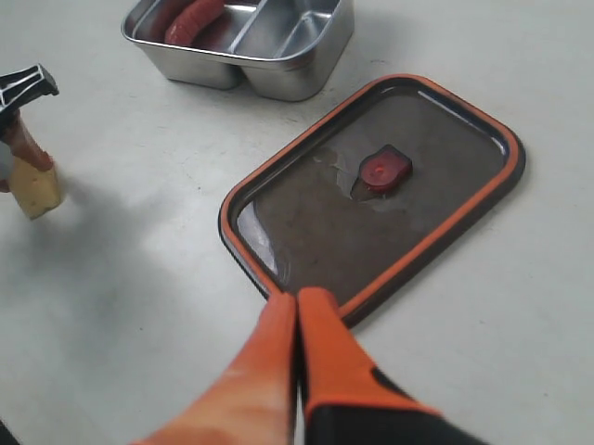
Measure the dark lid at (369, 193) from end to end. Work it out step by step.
Actual span ≈ 21.6 cm
Edges: (259, 285), (474, 108)
Span in pixels = √((474 − 259)² + (285 − 108)²) = 278 px
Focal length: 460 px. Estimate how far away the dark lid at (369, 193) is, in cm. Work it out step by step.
Distance = focal length × actual span ÷ span in pixels = 460 × 21.6 ÷ 278 = 35.7 cm
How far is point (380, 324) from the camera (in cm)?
30.4
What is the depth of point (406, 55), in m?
0.426
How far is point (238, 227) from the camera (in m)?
0.371
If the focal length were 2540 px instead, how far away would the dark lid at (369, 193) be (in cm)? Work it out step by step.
Distance = focal length × actual span ÷ span in pixels = 2540 × 21.6 ÷ 278 = 197.4 cm
